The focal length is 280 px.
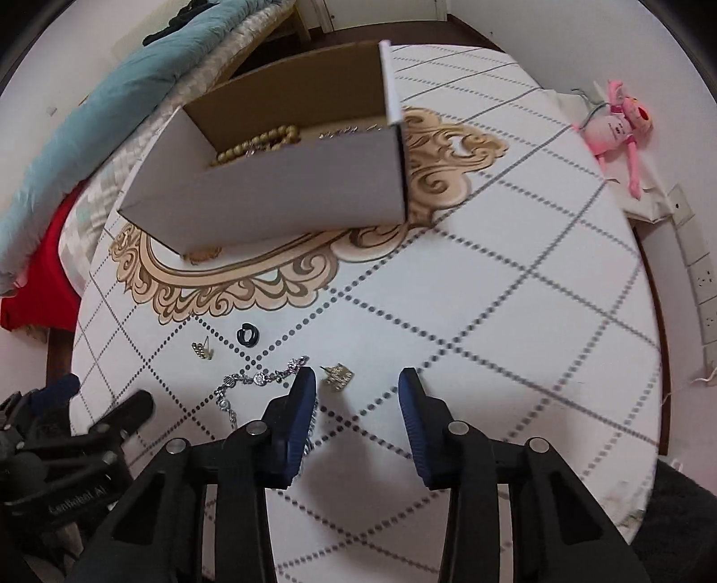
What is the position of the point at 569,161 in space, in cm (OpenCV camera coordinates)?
(16.8, -11.3, 14.6)

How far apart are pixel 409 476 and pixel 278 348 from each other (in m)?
0.097

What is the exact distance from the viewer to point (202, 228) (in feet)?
0.507

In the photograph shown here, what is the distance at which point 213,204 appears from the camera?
0.132 meters

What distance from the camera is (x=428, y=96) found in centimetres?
19.2

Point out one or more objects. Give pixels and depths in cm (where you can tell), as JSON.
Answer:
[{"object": "round white table", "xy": [516, 251], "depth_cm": 13.7}, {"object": "gold stud earring", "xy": [203, 350], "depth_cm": 15.8}, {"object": "silver linked chain bracelet", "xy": [251, 381]}, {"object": "small black ring", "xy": [247, 334]}, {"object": "small square gold earring", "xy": [339, 377], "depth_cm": 13.7}, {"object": "open white cardboard box", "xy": [287, 189], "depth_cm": 12.5}]

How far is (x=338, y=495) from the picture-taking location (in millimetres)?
118

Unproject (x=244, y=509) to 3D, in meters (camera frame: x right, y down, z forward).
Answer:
(-0.026, 0.047, 0.047)

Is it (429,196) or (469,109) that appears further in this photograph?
(469,109)

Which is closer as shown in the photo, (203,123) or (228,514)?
(228,514)

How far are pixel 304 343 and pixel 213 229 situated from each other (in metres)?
0.095

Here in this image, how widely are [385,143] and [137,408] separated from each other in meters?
0.183

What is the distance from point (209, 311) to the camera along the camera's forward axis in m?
0.166

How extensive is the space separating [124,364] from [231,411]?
0.427 feet

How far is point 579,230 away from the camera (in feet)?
0.429

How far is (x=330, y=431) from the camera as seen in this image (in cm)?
12.9

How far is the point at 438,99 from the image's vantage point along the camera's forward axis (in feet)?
0.617

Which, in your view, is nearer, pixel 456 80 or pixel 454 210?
pixel 454 210
